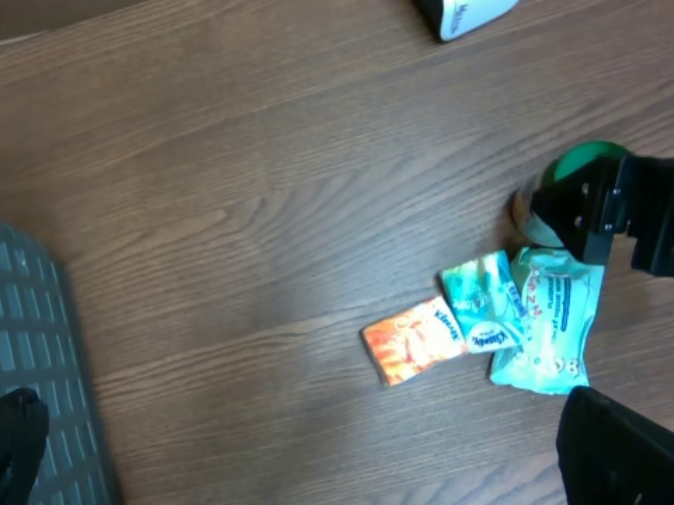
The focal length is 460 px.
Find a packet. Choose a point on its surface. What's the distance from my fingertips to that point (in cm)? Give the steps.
Where the fingertips would meet: pixel (283, 415), depth ≈ 9.5 cm
Packet: pixel (478, 282), depth ≈ 37.7 cm
Forward = object depth - fingertip depth = 37.7 - 9.5 = 28.2 cm
Right of the fingertips ≈ 15.8 cm
Down from the fingertips ≈ -1.0 cm
Straight-line distance = √(forward² + right² + down²) = √(28.2² + 15.8² + (-1.0)²) = 32.3 cm
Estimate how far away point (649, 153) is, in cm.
41.2
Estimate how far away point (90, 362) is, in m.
0.431
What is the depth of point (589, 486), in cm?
7.9
